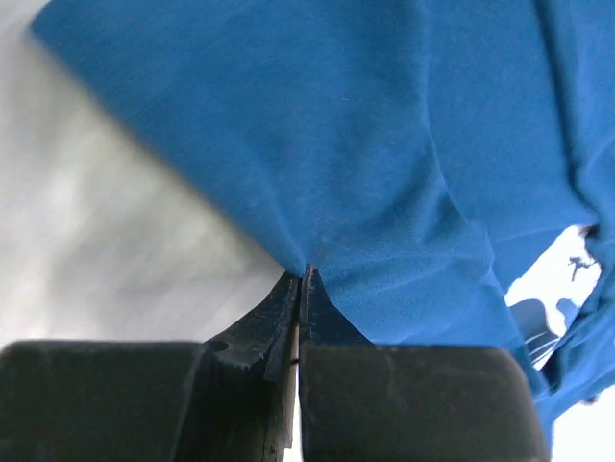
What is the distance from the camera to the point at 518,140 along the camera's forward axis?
0.653 ft

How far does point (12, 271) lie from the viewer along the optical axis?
108 mm

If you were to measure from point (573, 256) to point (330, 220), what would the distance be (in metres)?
0.22

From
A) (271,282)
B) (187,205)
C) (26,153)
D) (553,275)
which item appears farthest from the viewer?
(553,275)

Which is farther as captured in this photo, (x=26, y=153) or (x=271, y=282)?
(x=271, y=282)

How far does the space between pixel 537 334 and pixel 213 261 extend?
10.65 inches

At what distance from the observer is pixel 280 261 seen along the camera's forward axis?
0.497ft

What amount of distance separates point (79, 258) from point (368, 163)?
0.11 m

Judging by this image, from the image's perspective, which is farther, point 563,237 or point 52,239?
point 563,237

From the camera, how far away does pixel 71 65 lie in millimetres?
97

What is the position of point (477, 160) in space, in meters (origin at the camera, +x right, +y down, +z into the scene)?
(0.082, -0.035, 0.191)

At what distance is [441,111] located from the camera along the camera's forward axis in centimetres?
17.1

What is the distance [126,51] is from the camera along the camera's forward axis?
10.4 centimetres

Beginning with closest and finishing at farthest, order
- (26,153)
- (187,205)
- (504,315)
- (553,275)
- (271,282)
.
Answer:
(26,153) < (187,205) < (271,282) < (504,315) < (553,275)

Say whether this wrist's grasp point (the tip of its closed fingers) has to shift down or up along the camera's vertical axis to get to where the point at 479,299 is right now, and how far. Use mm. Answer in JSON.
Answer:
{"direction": "down", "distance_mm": 25}

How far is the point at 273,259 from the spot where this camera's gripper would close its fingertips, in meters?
0.01

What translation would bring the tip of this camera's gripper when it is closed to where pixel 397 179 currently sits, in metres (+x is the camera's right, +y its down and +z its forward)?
(0.041, -0.040, 0.017)

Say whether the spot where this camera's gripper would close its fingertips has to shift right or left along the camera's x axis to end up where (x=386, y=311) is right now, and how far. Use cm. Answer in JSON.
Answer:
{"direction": "right", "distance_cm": 4.2}

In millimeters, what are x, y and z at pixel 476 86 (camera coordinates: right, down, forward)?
(75, -66, 174)

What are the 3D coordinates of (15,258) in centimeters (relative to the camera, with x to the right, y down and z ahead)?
(-8.5, 0.8, 10.6)

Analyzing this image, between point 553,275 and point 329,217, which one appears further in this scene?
point 553,275

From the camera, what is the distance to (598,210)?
252mm

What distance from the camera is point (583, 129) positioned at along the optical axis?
210 mm

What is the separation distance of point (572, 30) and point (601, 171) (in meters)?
0.10

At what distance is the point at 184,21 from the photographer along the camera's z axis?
111mm

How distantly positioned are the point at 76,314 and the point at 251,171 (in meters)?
0.07
